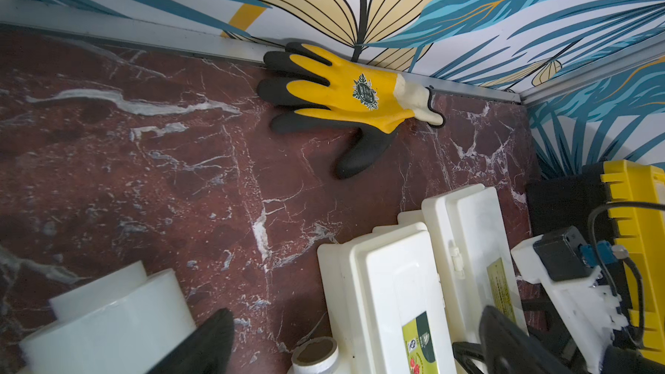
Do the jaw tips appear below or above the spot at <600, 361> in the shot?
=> above
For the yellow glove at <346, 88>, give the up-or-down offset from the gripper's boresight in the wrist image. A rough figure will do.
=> up 4 centimeters
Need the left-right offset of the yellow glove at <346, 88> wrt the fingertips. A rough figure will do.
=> left 1 centimeter
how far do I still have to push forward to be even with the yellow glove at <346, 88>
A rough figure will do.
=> 24 centimeters
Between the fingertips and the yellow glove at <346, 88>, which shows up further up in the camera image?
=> the yellow glove at <346, 88>
